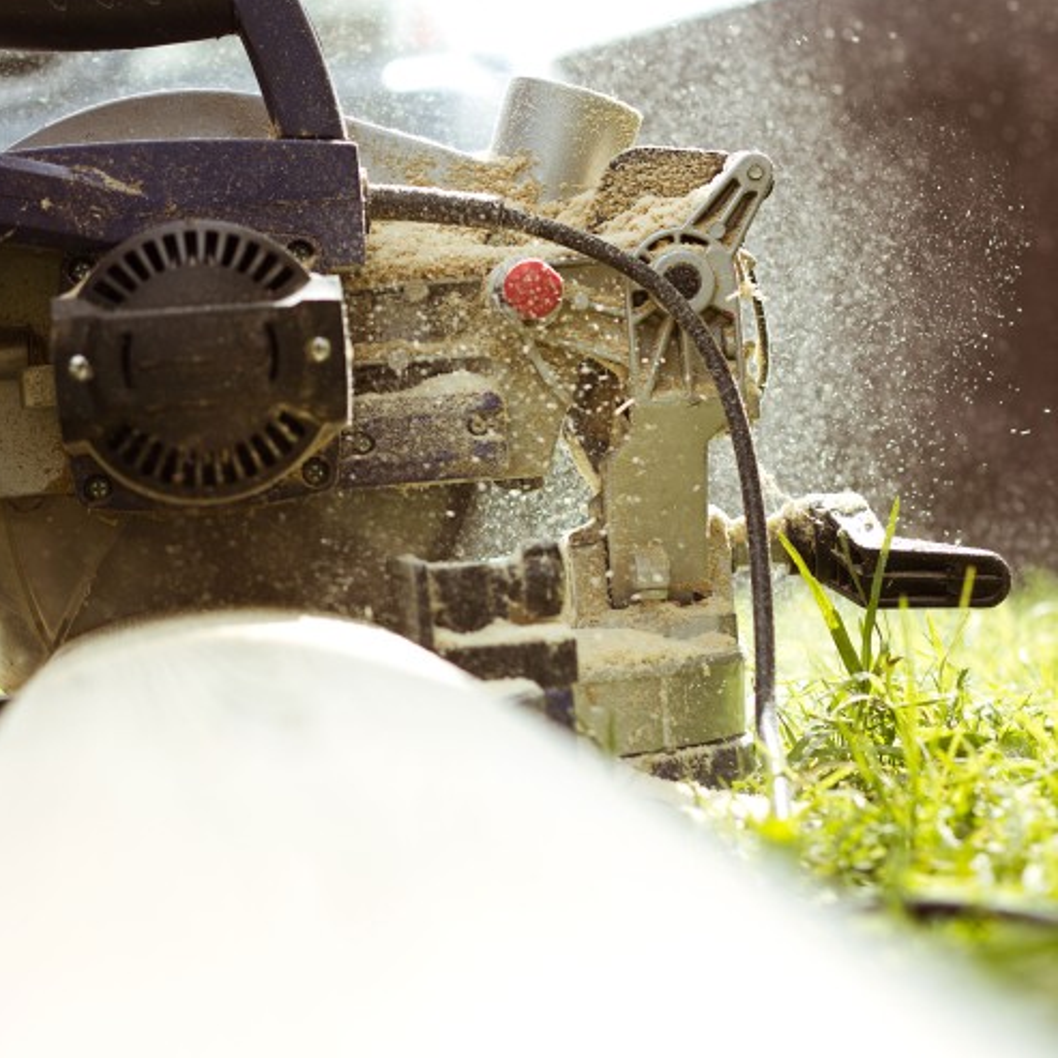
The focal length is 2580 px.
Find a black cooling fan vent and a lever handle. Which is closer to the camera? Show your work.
Black cooling fan vent: at (202, 363), depth ≈ 96.4 cm
Lever handle: at (908, 561), depth ≈ 117.2 cm
Depths: 96.4 < 117.2
Closer: black cooling fan vent
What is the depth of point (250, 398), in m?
0.973
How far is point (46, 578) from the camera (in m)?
1.119
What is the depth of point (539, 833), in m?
0.819
